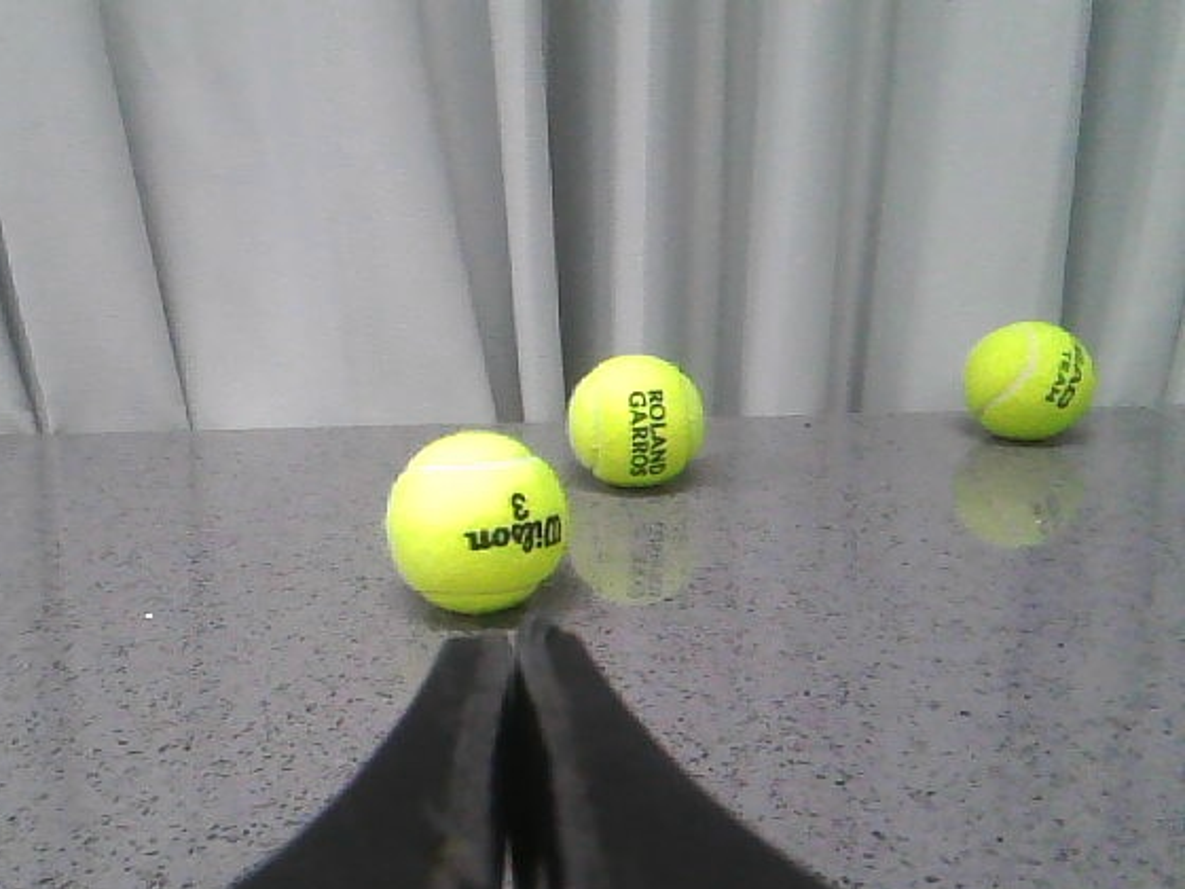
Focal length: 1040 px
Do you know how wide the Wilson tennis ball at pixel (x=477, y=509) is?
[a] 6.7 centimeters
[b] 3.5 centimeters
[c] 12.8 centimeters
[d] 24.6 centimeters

a

